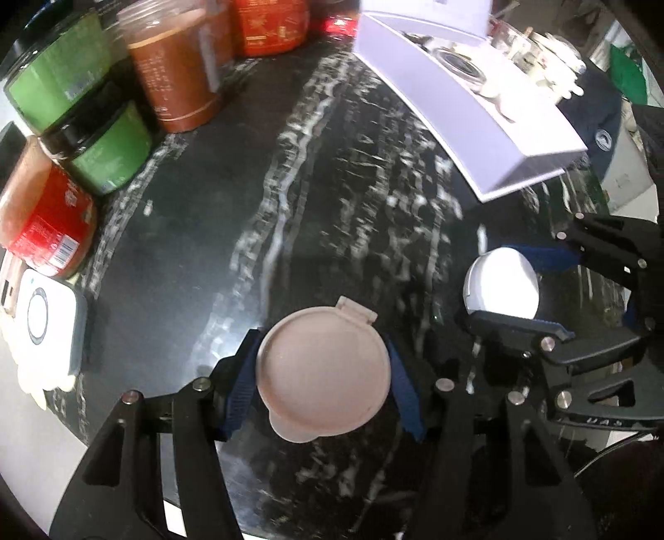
Comparing how far the spot at (149, 308) and the spot at (308, 143) are from the camera, the nearer is the spot at (149, 308).
The range from the camera to the spot at (352, 310) is 11 cm.
The spot at (226, 141) appears at a camera distance of 16 cm.
In this image, the depth of the spot at (137, 183) is roughly 14 cm.
The depth of the spot at (391, 433) is 11 cm.
Looking through the camera, the spot at (398, 299) is about 14 cm away.
